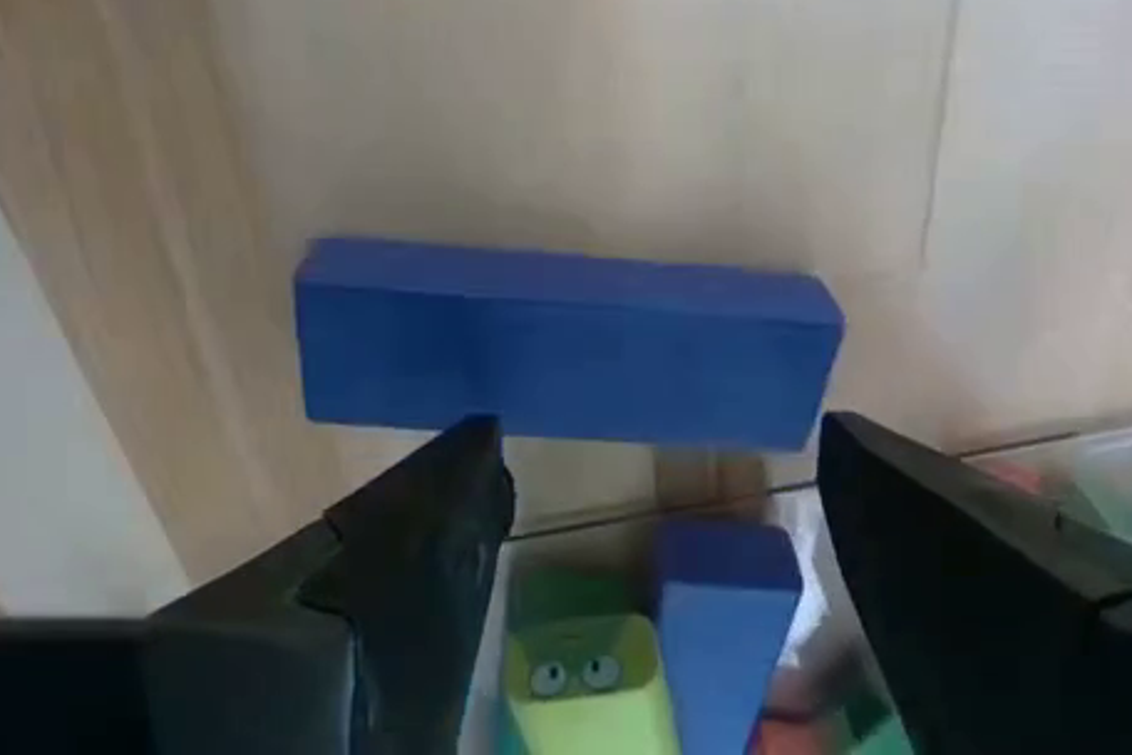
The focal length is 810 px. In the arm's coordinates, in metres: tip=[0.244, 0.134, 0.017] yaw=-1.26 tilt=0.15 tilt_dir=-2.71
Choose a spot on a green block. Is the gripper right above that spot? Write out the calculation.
Green block: pixel (584, 669)
Where the gripper would land: (670, 406)
Error right in the picture ≈ -0.013 m
Error up in the picture ≈ -0.049 m
Picture right, in the arm's axes = (cos(yaw), sin(yaw)) = (cos(-1.26), sin(-1.26)) = (0.306, -0.952)
Picture up, in the arm's axes = (-sin(yaw), cos(yaw)) = (0.952, 0.306)
Move = error right × picture right + error up × picture up = -0.013 × (0.306, -0.952) + (-0.049) × (0.952, 0.306) = (-0.051, -0.003) m
Goal = tip + move = (0.244, 0.134) + (-0.051, -0.003) = (0.193, 0.131) m
Distance to move = √((-0.051)² + (-0.003)²) = 0.051 m
Lined up (within 0.02 m)? 0.051 ≥ 0.02, so no
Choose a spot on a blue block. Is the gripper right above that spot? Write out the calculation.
Blue block: pixel (721, 604)
Where the gripper would land: (670, 406)
Error right in the picture ≈ 0.011 m
Error up in the picture ≈ -0.039 m
Picture right, in the arm's axes = (cos(yaw), sin(yaw)) = (cos(-1.26), sin(-1.26)) = (0.306, -0.952)
Picture up, in the arm's axes = (-sin(yaw), cos(yaw)) = (0.952, 0.306)
Move = error right × picture right + error up × picture up = 0.011 × (0.306, -0.952) + (-0.039) × (0.952, 0.306) = (-0.034, -0.022) m
Goal = tip + move = (0.244, 0.134) + (-0.034, -0.022) = (0.210, 0.112) m
Distance to move = √((-0.034)² + (-0.022)²) = 0.040 m
Lined up (within 0.02 m)? 0.040 ≥ 0.02, so no
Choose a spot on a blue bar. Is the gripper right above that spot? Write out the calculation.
Blue bar: pixel (564, 346)
Where the gripper would land: (670, 406)
Error right in the picture ≈ -0.016 m
Error up in the picture ≈ 0.010 m
Picture right, in the arm's axes = (cos(yaw), sin(yaw)) = (cos(-1.26), sin(-1.26)) = (0.306, -0.952)
Picture up, in the arm's axes = (-sin(yaw), cos(yaw)) = (0.952, 0.306)
Move = error right × picture right + error up × picture up = -0.016 × (0.306, -0.952) + 0.010 × (0.952, 0.306) = (0.005, 0.018) m
Goal = tip + move = (0.244, 0.134) + (0.005, 0.018) = (0.249, 0.152) m
Distance to move = √(0.005² + 0.018²) = 0.019 m
Lined up (within 0.02 m)? 0.019 < 0.02, so yes
